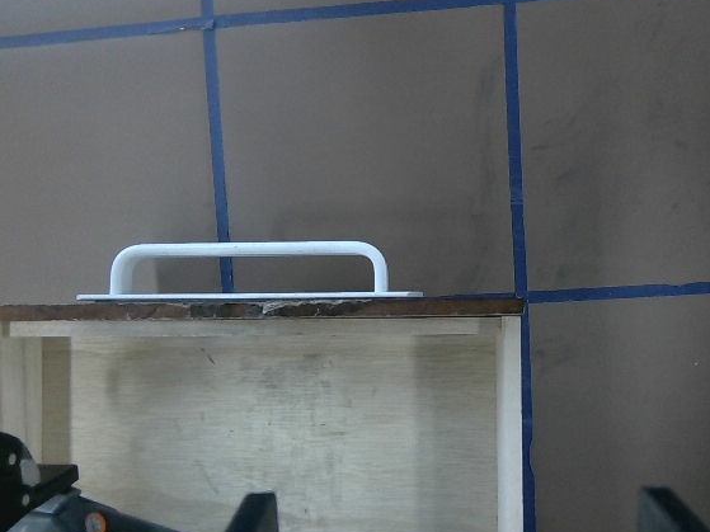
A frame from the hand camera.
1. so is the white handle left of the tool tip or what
Yes.
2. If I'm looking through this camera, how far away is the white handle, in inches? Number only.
13.8
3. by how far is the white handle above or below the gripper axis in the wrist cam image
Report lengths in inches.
2.2 up
